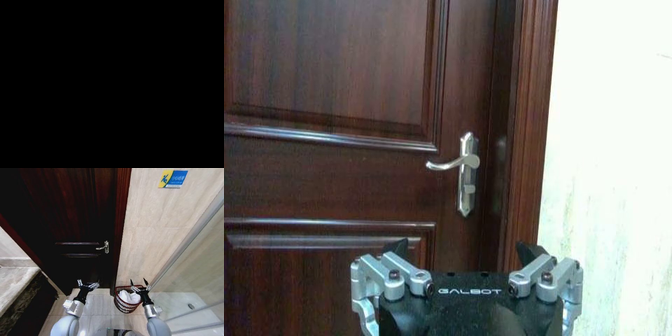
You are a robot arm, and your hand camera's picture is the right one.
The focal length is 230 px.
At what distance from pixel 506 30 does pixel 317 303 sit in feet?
1.951

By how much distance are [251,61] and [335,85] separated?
0.488ft

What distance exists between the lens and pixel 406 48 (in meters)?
0.494

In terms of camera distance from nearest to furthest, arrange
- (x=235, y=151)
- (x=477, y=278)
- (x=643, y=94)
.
(x=477, y=278)
(x=235, y=151)
(x=643, y=94)

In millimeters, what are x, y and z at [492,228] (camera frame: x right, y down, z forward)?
(90, 95, 503)

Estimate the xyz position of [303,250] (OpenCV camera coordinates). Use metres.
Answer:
(-0.305, 0.125, 0.465)

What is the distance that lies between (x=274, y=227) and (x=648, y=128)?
834mm

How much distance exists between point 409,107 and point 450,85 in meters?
0.101

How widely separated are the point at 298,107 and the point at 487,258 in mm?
462

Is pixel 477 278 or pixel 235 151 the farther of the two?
pixel 235 151

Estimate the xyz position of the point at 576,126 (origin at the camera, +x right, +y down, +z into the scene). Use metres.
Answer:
(0.269, -0.071, 0.488)

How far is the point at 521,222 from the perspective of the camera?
45.2 cm

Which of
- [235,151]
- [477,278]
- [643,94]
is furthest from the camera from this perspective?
[643,94]

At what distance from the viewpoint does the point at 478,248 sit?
1.781 ft

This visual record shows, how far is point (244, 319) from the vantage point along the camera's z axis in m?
0.453

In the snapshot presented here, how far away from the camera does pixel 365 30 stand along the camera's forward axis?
47.3 centimetres

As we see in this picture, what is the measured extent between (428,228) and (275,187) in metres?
0.315

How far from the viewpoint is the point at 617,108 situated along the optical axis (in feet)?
1.671

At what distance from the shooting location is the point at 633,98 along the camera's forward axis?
0.518m

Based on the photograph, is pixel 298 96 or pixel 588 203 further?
pixel 588 203

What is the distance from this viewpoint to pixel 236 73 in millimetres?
427

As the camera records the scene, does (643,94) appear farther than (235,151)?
Yes

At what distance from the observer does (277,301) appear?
46.3cm
